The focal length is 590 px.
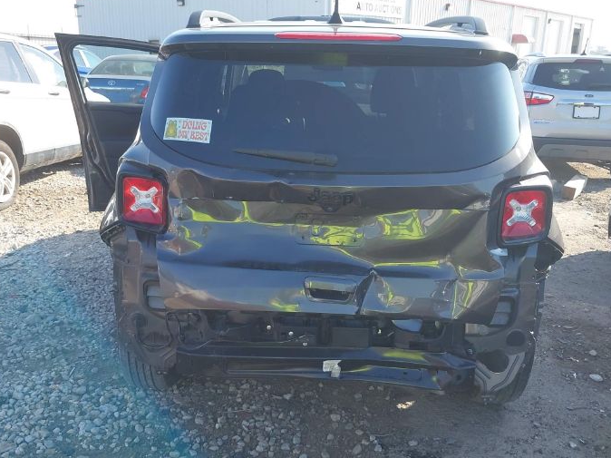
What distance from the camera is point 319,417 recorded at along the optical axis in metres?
3.10

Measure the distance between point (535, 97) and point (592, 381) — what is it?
6.26 metres

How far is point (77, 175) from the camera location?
8.70 metres

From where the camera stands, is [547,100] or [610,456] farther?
[547,100]

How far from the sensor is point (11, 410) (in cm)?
305

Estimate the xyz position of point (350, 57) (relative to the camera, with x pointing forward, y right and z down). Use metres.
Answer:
(2.52, 0.19, -0.72)

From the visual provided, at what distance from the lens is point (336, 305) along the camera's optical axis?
7.83 ft

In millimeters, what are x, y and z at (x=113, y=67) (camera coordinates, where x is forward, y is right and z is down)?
(12168, -3944, -3313)

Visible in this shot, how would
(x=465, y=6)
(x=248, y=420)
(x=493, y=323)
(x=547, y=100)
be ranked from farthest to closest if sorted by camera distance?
(x=465, y=6), (x=547, y=100), (x=248, y=420), (x=493, y=323)

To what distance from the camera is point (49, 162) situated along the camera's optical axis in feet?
24.9

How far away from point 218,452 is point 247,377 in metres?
0.47

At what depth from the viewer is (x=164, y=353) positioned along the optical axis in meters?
2.60

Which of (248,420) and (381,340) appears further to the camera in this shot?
(248,420)

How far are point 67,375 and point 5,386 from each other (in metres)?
0.33

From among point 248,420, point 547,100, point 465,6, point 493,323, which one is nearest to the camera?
point 493,323

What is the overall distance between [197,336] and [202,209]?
1.90 ft

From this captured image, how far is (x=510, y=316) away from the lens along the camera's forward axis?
2.48 metres

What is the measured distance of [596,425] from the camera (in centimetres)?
316

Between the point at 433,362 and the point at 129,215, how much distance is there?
143cm

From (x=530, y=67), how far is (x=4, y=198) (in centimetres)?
778

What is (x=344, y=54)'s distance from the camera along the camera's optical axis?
2511 millimetres

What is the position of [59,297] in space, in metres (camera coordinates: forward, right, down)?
(4.41, -1.87, 0.52)

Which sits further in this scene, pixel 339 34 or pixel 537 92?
pixel 537 92
